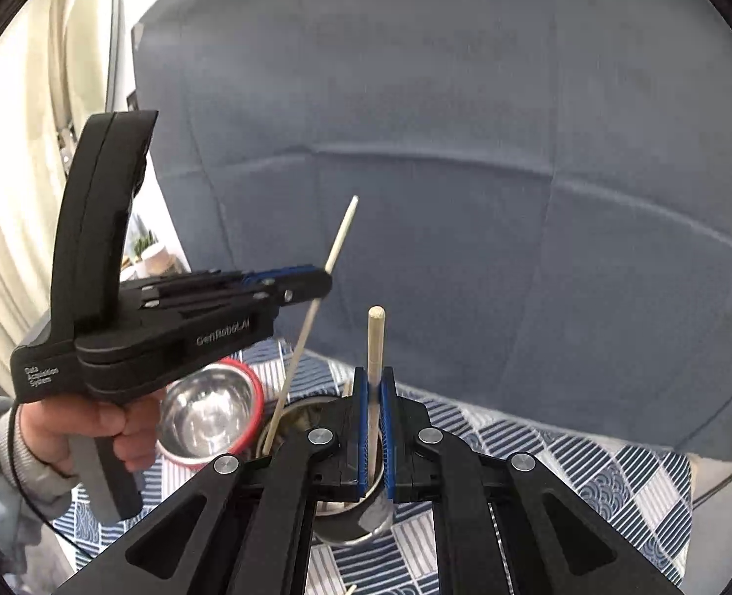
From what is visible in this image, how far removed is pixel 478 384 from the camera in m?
0.341

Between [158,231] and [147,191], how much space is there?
98mm

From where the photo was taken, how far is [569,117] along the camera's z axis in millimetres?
143

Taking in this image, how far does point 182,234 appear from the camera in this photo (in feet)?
1.573

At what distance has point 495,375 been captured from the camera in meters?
0.317

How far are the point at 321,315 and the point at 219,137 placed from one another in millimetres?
266

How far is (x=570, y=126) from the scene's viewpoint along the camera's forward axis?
0.147 m

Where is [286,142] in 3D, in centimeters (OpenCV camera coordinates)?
(-7.8, -15.1, 26.1)

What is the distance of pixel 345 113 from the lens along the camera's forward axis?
0.219 metres

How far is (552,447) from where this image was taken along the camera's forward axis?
30.4cm

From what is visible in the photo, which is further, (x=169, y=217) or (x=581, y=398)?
(x=169, y=217)

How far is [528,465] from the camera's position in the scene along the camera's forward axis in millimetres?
62

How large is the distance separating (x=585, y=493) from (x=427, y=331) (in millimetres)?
302

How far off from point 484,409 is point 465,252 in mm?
234

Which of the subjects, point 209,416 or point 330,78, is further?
point 209,416

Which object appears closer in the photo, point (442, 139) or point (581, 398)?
point (442, 139)

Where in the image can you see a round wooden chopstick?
[375, 339]

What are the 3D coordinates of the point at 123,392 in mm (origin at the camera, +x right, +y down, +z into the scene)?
(-80, 31, 73)
